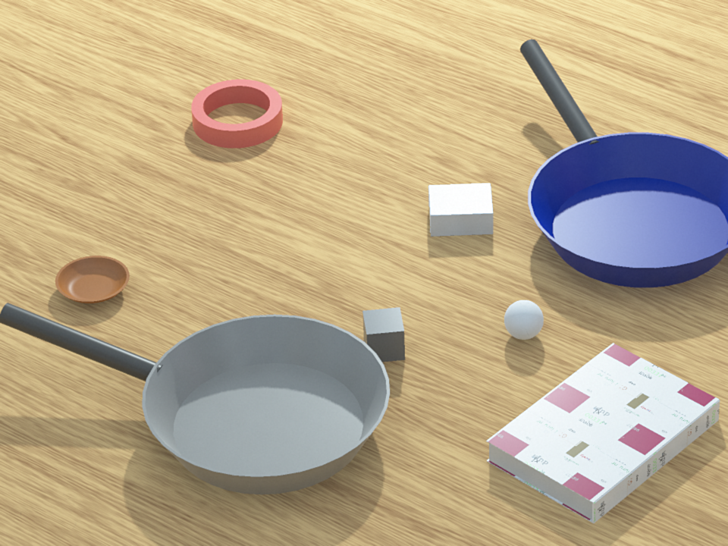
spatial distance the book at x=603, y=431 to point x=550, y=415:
6cm
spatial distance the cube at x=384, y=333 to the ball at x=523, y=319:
14cm
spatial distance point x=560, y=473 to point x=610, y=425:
8cm
